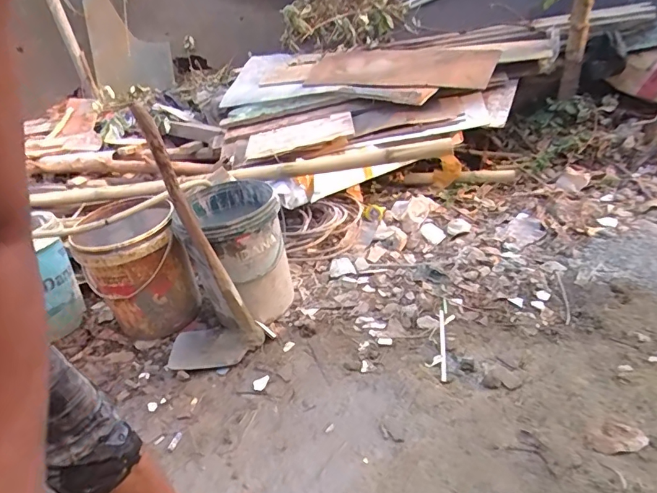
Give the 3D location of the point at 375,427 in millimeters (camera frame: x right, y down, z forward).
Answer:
(109, 422, 1068)

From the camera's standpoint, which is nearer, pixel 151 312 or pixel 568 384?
pixel 568 384

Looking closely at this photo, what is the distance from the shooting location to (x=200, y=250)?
119.1 cm

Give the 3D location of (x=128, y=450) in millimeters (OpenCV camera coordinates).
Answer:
(-309, 316, 709)

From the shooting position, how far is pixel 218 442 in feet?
3.532

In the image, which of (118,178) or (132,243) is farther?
(118,178)

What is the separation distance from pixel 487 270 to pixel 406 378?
493 millimetres

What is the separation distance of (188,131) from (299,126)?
2.459ft

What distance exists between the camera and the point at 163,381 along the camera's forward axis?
1.271 m

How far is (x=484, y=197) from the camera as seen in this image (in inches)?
73.24

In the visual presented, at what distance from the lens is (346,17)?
2155 millimetres

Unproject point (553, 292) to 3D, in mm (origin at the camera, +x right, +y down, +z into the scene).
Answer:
(670, 137, 1361)

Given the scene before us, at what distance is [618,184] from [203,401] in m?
1.771

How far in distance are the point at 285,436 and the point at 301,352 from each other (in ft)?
0.888

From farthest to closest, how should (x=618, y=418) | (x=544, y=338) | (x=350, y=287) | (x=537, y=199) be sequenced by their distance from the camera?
(x=537, y=199), (x=350, y=287), (x=544, y=338), (x=618, y=418)

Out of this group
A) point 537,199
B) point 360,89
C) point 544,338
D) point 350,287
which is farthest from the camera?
point 360,89

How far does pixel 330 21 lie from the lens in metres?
2.294

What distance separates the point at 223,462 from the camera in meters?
1.029

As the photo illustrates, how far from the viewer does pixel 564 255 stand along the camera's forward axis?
151.1cm

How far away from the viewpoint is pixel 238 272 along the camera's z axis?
1.249 meters

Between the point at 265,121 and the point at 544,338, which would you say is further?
the point at 265,121

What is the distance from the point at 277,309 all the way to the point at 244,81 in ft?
5.034

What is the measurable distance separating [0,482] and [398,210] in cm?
158.5
